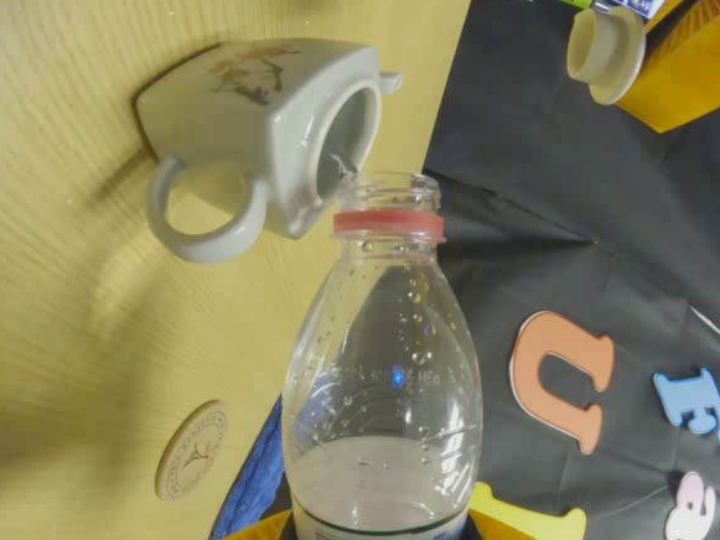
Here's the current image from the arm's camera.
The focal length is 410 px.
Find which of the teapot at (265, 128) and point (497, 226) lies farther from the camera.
Point (497, 226) is further away.
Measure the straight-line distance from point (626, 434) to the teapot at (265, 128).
Estimated: 1.075 metres.
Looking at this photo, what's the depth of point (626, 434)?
The camera is 0.750 metres from point (626, 434).
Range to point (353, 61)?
Roughly 0.082 metres.
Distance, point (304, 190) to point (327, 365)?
About 0.049 metres apart.
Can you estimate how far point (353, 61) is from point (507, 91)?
Roughly 1.029 metres in a straight line.
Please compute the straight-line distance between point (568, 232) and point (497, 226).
Best guess: 0.260 metres.
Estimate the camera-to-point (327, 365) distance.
The camera is 0.096 metres from point (327, 365).
